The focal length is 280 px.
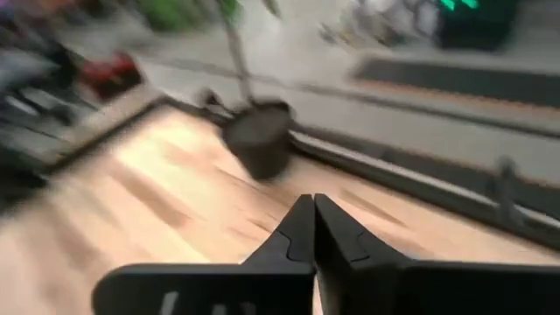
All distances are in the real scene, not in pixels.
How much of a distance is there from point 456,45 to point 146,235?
108.99 inches

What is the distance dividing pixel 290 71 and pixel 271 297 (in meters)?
2.81

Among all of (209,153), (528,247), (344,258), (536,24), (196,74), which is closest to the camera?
(344,258)

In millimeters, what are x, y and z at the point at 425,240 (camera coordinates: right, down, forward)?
(176, 99, 346)

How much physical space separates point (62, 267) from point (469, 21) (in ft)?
9.17

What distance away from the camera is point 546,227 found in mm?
310

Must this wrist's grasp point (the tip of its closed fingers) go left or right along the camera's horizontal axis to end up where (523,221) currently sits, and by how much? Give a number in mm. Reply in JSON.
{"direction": "right", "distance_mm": 266}

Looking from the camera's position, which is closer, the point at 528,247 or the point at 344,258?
the point at 344,258

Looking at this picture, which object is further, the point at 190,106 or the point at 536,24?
the point at 536,24

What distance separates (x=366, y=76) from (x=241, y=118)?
2.06 metres

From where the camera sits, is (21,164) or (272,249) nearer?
(272,249)

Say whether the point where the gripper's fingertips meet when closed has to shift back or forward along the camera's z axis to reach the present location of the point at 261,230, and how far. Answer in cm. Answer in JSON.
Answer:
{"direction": "forward", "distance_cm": 29.9}

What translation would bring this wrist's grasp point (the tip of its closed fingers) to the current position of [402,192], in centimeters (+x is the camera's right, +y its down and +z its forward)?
(16.2, 2.8, 29.7)

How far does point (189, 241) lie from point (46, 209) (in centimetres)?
34.9

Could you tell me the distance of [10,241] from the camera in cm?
49.9

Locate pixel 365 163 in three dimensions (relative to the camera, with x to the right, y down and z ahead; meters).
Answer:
(0.130, 0.006, 0.447)

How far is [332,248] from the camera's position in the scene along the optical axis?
7.4cm

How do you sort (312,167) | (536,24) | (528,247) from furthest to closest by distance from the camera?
(536,24)
(312,167)
(528,247)

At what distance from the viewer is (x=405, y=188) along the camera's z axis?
0.40 meters

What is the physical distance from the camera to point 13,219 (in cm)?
54.7

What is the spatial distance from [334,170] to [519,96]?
1.93 metres

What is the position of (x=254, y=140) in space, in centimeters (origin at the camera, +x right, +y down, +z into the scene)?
(-4.3, -2.9, 42.5)

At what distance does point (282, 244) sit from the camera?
0.218 feet

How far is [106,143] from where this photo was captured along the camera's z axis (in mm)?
700

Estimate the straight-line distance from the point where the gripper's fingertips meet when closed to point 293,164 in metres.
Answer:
0.39

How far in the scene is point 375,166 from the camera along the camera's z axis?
1.438 feet

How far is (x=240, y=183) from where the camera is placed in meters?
0.49
